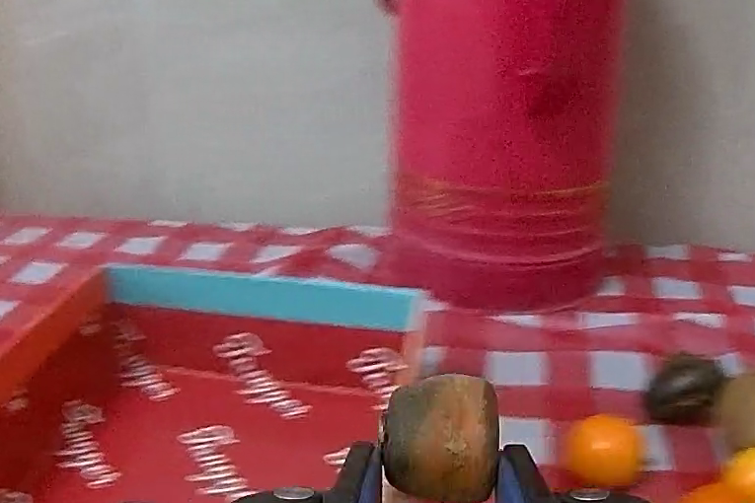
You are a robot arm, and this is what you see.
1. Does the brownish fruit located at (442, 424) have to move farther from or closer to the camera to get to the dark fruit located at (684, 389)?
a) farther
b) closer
a) farther
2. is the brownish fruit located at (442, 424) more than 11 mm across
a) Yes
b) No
a) Yes
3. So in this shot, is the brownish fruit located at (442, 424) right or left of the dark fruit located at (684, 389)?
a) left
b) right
a) left
